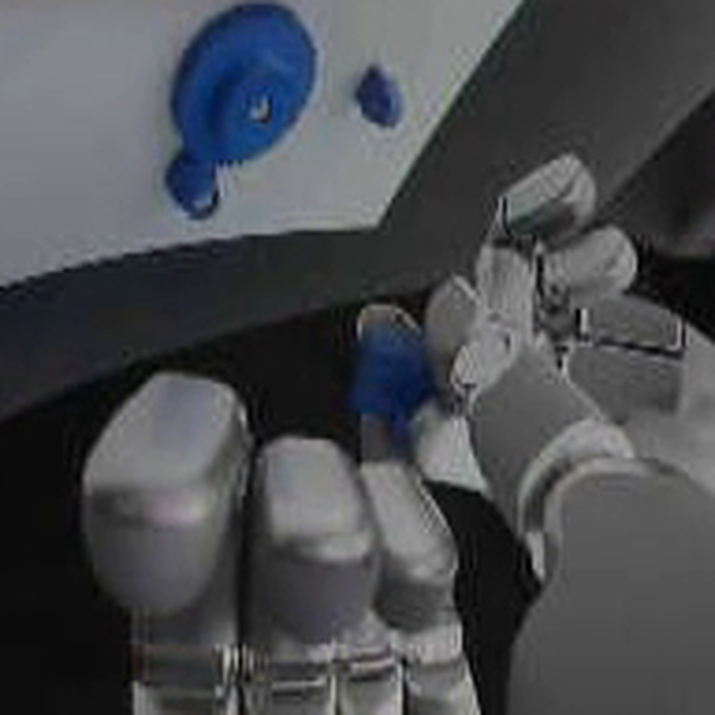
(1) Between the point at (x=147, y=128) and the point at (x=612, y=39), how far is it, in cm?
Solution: ~33.0 centimeters
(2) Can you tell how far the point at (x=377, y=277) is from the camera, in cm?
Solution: ~44.3 centimeters
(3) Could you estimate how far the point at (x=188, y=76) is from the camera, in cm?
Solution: ~18.6 centimeters
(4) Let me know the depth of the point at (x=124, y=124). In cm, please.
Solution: ~19.2 centimeters
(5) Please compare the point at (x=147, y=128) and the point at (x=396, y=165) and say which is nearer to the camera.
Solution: the point at (x=147, y=128)
